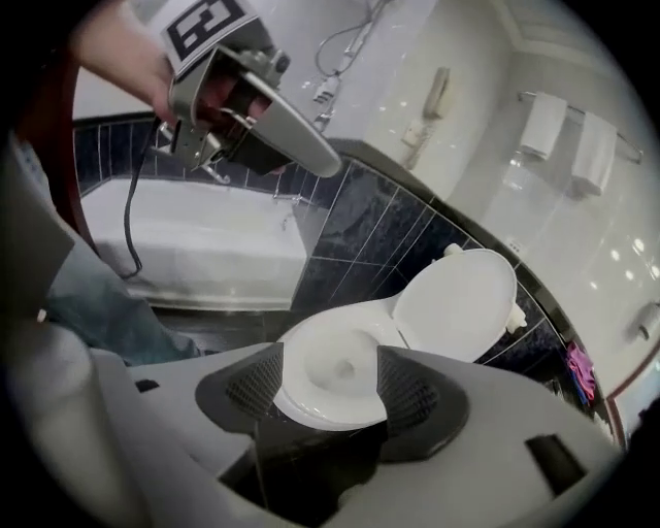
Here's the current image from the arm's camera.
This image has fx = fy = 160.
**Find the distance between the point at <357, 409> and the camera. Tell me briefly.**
30.7 cm from the camera.

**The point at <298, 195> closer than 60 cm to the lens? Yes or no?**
no

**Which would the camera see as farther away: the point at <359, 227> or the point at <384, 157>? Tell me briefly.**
The point at <359, 227>, it's more distant.

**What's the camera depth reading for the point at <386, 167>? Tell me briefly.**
Maybe 46.6 cm.

